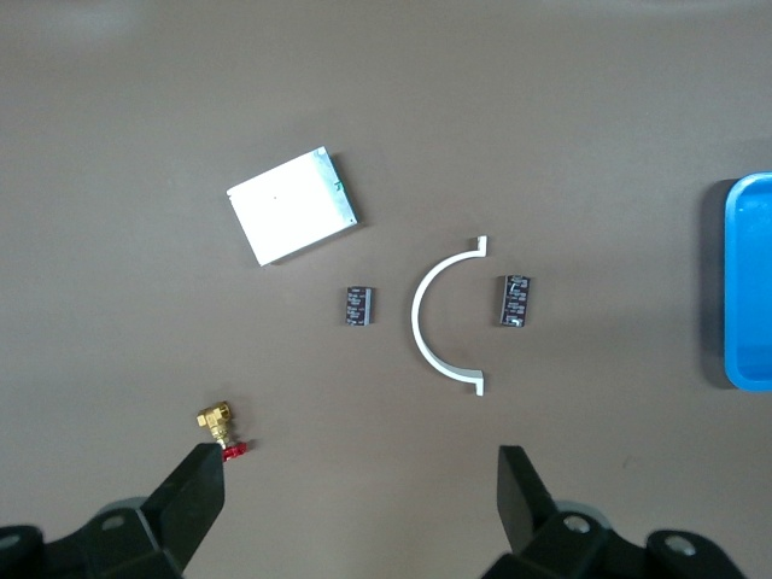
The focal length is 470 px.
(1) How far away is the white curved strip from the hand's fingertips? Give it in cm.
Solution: The white curved strip sits 44.6 centimeters from the gripper's fingertips.
